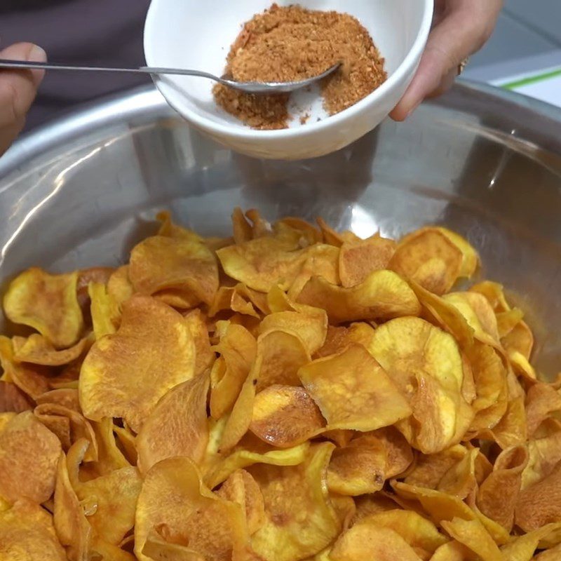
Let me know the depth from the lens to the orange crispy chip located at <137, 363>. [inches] Close to 16.6 in.
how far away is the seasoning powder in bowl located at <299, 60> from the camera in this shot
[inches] It's 14.4 in away.
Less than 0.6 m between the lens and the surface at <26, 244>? Yes.
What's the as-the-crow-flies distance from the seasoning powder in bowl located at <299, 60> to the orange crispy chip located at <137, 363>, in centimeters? 14.3 cm
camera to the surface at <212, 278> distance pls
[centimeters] Around 44.9 cm.
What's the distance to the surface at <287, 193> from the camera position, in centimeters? Depth: 49.3 cm.
